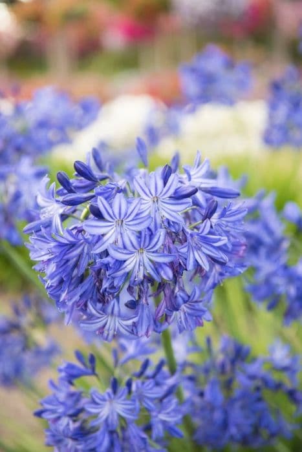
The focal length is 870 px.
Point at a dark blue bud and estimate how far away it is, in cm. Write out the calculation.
Pixel: (221, 192)
Opposite edges: (202, 189), (239, 194)
Apparent span = sqrt((239 - 202)^2 + (194 - 189)^2) = 37 px
True span: about 3.0 cm
Depth = focal length * true span / apparent span = 870 * 3.0 / 37 = 70.5 cm
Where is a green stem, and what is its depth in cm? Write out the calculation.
Pixel: (179, 390)
Opposite edges: (163, 330), (193, 449)
Apparent span = sqrt((193 - 163)^2 + (449 - 330)^2) = 123 px
True span: about 11.1 cm
Depth = focal length * true span / apparent span = 870 * 11.1 / 123 = 78.5 cm
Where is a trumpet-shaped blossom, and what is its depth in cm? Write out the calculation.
Pixel: (116, 221)
Opposite edges: (92, 234), (140, 208)
Apparent span = sqrt((140 - 92)^2 + (234 - 208)^2) = 55 px
True span: about 3.9 cm
Depth = focal length * true span / apparent span = 870 * 3.9 / 55 = 61.7 cm
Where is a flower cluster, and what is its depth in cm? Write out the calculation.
Pixel: (137, 243)
Opposite edges: (30, 253), (242, 234)
Apparent span = sqrt((242 - 30)^2 + (253 - 234)^2) = 213 px
True span: about 16.1 cm
Depth = focal length * true span / apparent span = 870 * 16.1 / 213 = 65.8 cm
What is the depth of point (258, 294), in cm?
90.5
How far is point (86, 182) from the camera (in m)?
0.673
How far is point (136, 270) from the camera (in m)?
0.637
